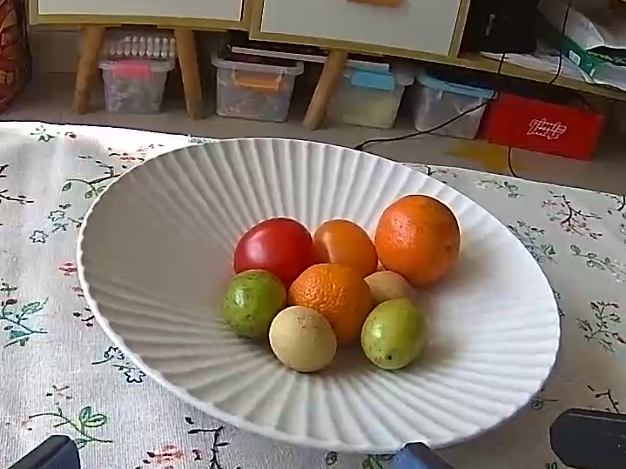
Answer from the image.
The width of the green oval fruit seen at x=395, y=328 is 0.029 m.
A string stretched from the white ribbed plate seen at x=158, y=237 to the red tomato seen at x=279, y=245 would measure 0.054 m.
In camera coordinates, the red tomato seen at x=279, y=245 has a depth of 0.284 m.
